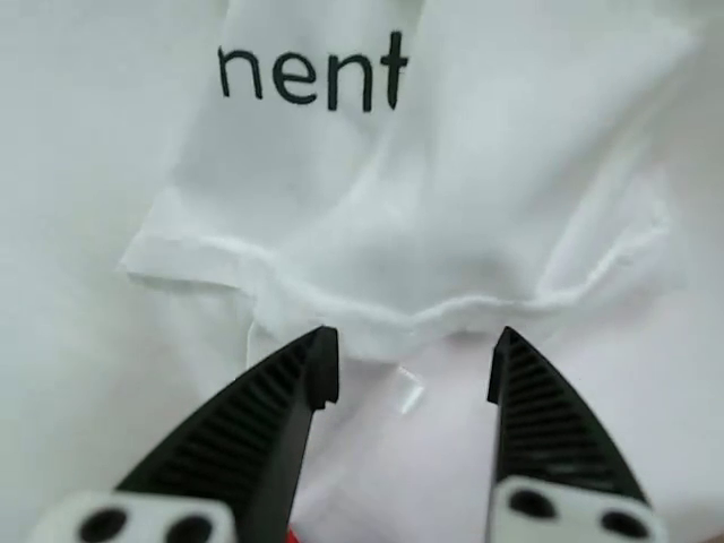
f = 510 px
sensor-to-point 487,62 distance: 14.4 centimetres
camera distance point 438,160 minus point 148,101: -2.4 centimetres
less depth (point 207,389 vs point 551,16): point 551,16
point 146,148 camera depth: 18.0 centimetres
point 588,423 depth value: 9.3 centimetres
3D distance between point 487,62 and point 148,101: 11.2 centimetres
